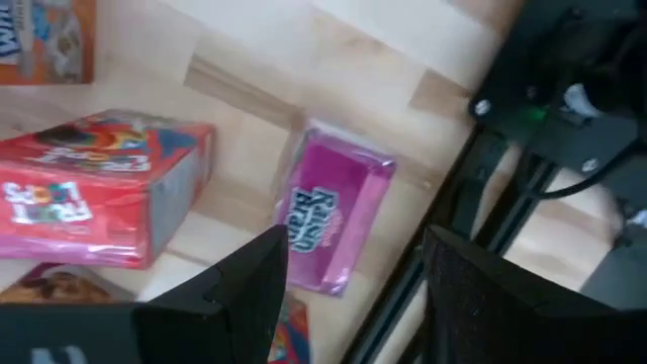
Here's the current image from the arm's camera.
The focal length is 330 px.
Which half of the picture (right or left) would you mask so that the part of the orange box at 45,25 stays visible?
Right

The red cereal box at 104,176 would linger in the frame longest under a pan in which direction, right or left?
Left

